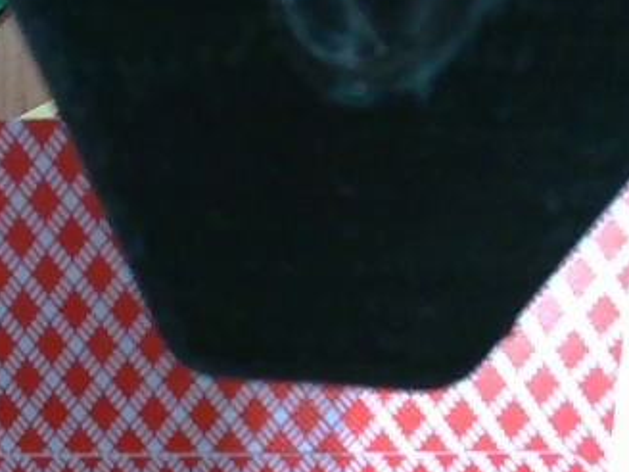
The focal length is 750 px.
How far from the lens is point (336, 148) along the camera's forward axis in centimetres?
3.2

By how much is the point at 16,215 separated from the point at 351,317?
3.2 cm

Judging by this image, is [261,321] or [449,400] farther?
[449,400]

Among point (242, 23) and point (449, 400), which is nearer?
point (242, 23)

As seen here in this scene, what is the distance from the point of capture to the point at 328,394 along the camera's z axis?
59 millimetres

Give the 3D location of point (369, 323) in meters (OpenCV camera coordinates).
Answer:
(0.003, 0.004, 0.037)

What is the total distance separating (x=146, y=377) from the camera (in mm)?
58

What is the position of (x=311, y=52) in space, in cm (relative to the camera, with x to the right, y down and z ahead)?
(0.0, -0.7, 3.0)

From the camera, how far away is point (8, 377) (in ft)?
0.187

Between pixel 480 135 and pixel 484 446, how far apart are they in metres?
0.036

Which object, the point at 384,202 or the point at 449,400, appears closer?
the point at 384,202

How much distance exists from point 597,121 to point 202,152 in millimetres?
16

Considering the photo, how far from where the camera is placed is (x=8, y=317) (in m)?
0.057

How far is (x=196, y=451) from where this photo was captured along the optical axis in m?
0.059

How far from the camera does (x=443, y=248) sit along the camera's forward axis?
0.114 feet

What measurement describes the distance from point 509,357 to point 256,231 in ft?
0.107

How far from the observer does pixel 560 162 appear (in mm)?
33

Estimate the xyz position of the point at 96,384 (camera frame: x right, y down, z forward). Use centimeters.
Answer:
(-1.7, 1.2, 5.8)

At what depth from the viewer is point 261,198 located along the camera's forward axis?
33 millimetres

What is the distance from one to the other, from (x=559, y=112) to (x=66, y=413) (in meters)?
0.044
